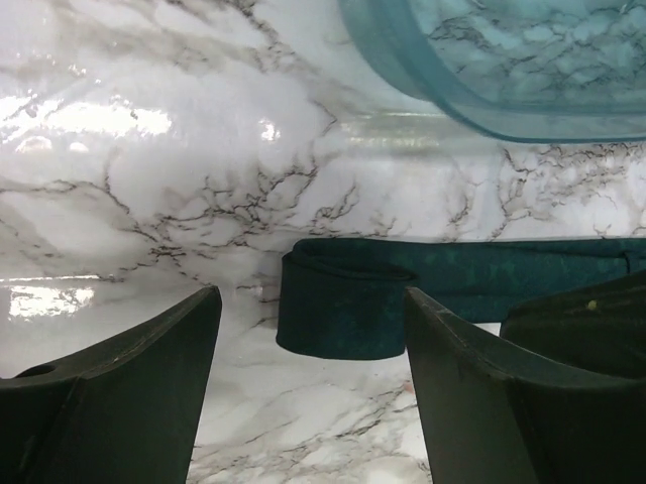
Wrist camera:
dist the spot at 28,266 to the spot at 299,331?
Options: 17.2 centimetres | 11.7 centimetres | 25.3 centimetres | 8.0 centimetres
11.7 centimetres
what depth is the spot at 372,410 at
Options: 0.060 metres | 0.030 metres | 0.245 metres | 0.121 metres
0.245 metres
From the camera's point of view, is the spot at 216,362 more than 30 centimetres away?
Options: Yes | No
No
